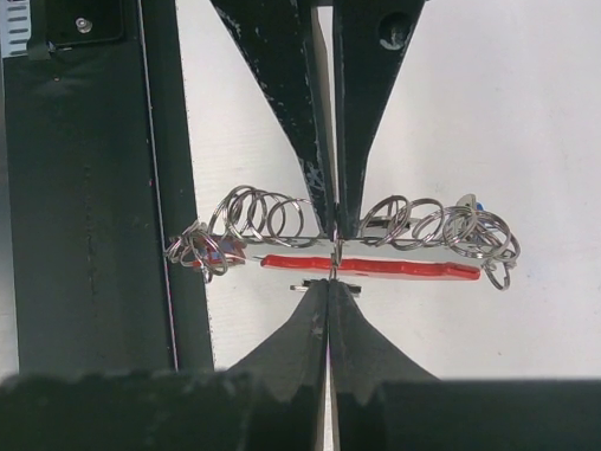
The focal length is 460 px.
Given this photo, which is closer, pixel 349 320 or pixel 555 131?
pixel 349 320

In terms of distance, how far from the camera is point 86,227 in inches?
16.75

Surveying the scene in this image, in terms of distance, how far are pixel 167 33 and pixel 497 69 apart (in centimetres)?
32.6

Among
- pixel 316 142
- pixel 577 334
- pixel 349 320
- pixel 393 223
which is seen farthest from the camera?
pixel 577 334

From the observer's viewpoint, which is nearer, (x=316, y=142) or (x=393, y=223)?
(x=316, y=142)

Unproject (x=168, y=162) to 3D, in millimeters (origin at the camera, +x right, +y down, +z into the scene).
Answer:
(-121, -58, 438)

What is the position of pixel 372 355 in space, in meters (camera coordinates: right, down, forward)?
(0.014, 0.025, 0.086)

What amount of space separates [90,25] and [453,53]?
35.0cm

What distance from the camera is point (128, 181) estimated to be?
1.417ft

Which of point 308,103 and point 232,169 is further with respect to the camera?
point 232,169

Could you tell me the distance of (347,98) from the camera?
12.3 centimetres

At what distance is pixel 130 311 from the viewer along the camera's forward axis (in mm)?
414

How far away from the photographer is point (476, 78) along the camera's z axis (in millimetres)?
448

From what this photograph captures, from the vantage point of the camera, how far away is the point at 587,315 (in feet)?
1.349

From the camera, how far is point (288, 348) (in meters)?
0.091

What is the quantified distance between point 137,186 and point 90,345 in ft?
0.478

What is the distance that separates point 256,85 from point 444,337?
29.5 cm

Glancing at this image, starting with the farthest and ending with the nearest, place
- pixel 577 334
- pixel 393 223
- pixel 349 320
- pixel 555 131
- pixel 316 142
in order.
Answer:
pixel 555 131 > pixel 577 334 > pixel 393 223 > pixel 316 142 > pixel 349 320

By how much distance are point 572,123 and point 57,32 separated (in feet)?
1.650

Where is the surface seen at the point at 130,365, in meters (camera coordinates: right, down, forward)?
(-0.147, 0.122, 0.407)

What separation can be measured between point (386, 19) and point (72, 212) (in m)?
0.394

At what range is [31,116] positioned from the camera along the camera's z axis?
44.1 cm

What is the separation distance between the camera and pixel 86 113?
0.441m
